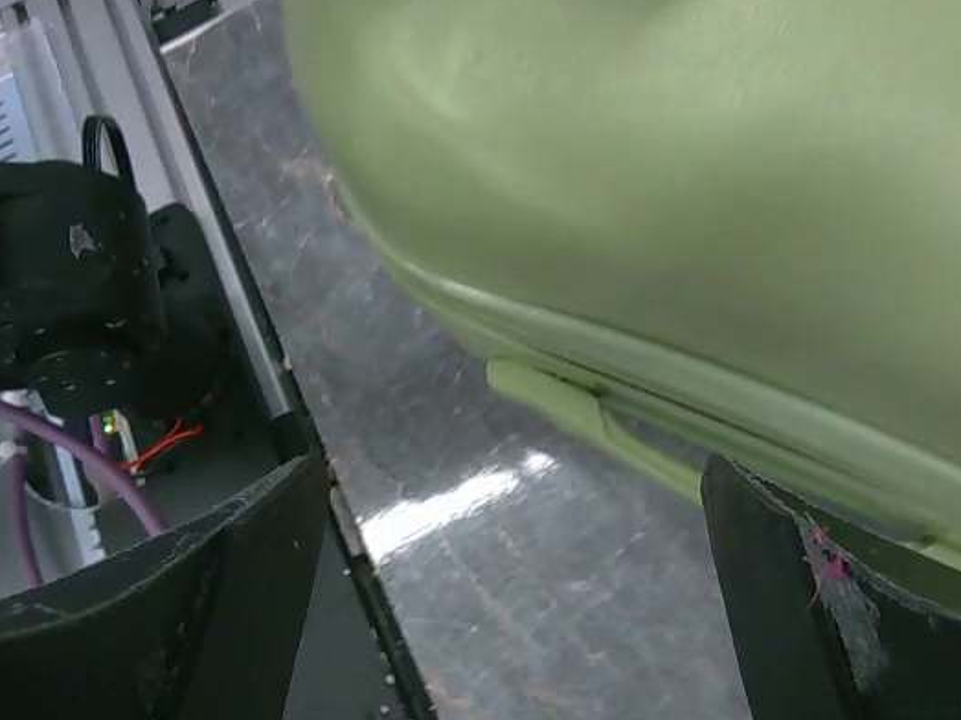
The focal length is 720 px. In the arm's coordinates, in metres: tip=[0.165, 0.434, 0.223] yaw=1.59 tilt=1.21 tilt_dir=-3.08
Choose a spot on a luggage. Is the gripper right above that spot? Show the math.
Luggage: pixel (767, 197)
Where the gripper would land: (567, 561)
Gap right in the picture ≈ 0.056 m
Gap up in the picture ≈ 0.055 m
Picture right, in the arm's axes = (cos(yaw), sin(yaw)) = (cos(1.59), sin(1.59)) = (-0.019, 1.000)
Picture up, in the arm's axes = (-sin(yaw), cos(yaw)) = (-1.000, -0.019)
Move = gap right × picture right + gap up × picture up = 0.056 × (-0.019, 1.000) + 0.055 × (-1.000, -0.019) = (-0.056, 0.055) m
New position = tip + move = (0.165, 0.434) + (-0.056, 0.055) = (0.109, 0.489) m
Distance to move = √((-0.056)² + 0.055²) = 0.078 m
Lined up (within 0.02 m)? 0.078 ≥ 0.02, so no
